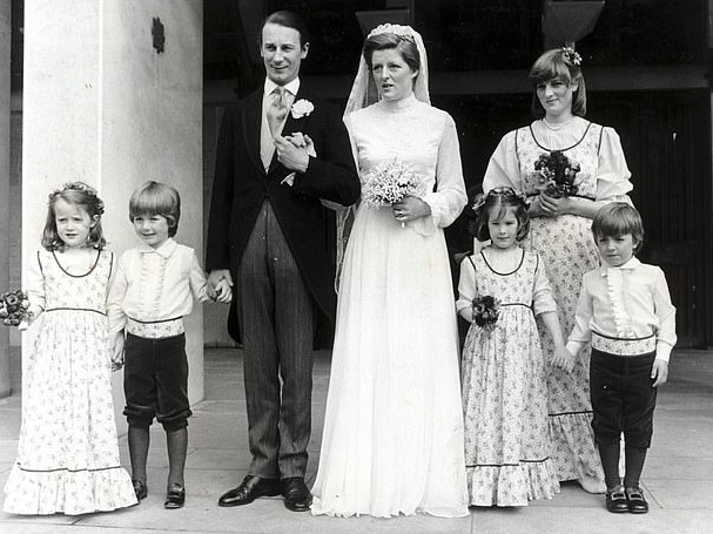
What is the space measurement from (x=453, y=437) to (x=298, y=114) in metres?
1.56

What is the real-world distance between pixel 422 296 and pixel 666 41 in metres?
8.30

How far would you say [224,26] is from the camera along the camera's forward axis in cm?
1026

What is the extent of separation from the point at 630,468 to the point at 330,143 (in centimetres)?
196

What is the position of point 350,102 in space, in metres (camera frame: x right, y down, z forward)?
(-0.03, -0.79, 3.82)

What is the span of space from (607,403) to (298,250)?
153 cm

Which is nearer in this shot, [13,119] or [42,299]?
[42,299]

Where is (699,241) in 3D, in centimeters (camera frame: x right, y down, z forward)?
(452, -34, 1054)

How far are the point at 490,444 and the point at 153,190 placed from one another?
1.90 meters

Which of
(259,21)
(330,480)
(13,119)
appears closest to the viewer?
(330,480)

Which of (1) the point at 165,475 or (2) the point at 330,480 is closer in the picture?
(2) the point at 330,480

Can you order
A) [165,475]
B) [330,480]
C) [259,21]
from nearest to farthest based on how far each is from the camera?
[330,480] < [165,475] < [259,21]

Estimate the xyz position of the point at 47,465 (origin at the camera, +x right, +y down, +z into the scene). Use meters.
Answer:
(-1.33, 0.86, 3.44)

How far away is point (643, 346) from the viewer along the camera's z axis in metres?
3.47

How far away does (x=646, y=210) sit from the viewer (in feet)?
34.9

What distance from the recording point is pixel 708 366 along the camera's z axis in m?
8.88

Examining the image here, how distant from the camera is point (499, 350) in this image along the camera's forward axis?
11.9 feet

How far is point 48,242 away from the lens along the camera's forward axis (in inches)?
140

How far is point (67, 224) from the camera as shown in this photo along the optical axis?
3511mm

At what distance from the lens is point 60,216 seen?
3521 millimetres

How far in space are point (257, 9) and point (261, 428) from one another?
627 cm

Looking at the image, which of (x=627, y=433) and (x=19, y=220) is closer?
(x=627, y=433)

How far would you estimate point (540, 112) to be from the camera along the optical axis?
416cm
